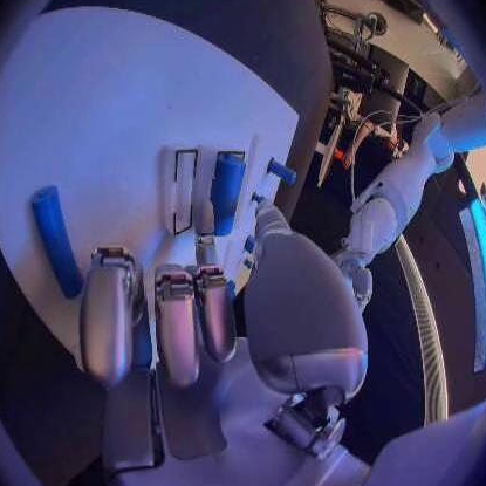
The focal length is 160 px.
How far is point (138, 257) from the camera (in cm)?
11.4
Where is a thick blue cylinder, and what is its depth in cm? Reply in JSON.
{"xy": [228, 170], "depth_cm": 12.3}
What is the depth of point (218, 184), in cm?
12.9
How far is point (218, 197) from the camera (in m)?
0.13
